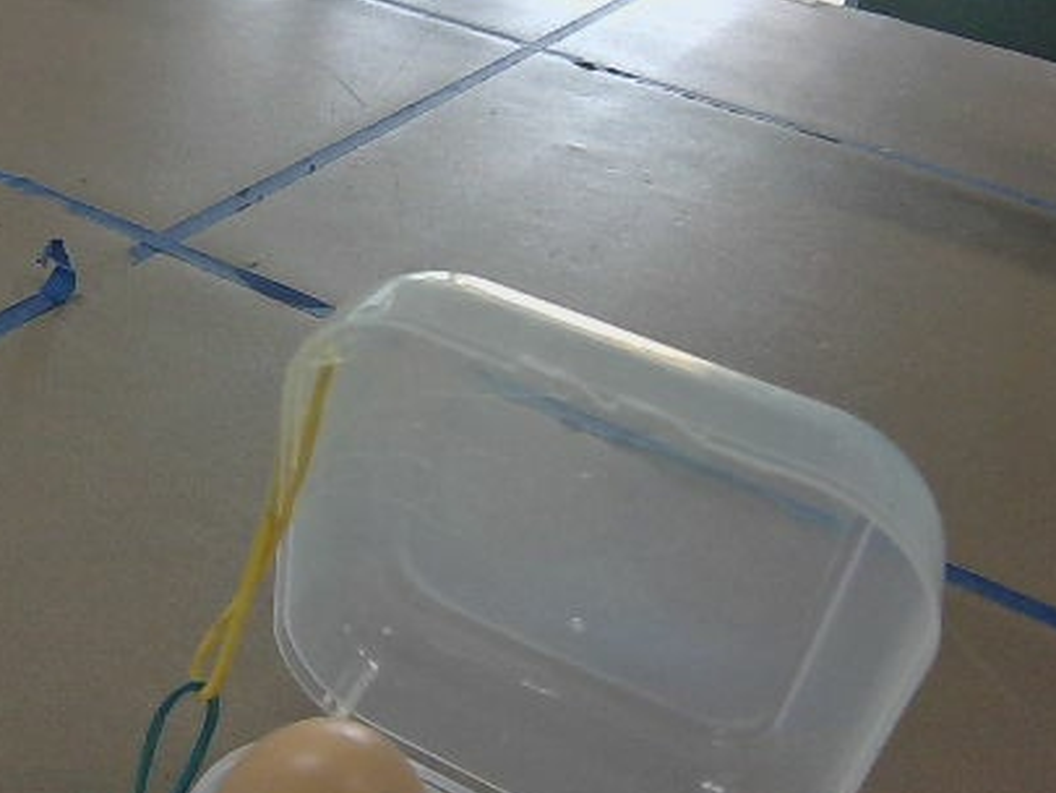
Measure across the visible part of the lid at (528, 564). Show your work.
Physical size ≈ 11.1 cm
Edge pixels: (280, 473), (909, 706)
Size in pixels = √((909 - 280)² + (706 - 473)²) = 671 px
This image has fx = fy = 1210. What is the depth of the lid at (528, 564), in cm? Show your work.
Depth = focal length × physical size / size in pixels = 1210 × 11.1 / 671 = 20.0 cm
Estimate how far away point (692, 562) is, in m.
0.213
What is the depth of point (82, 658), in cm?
29.5
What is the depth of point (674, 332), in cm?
49.5
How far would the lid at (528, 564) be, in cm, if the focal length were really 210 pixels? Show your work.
Depth = focal length × physical size / size in pixels = 210 × 11.1 / 671 = 3.5 cm
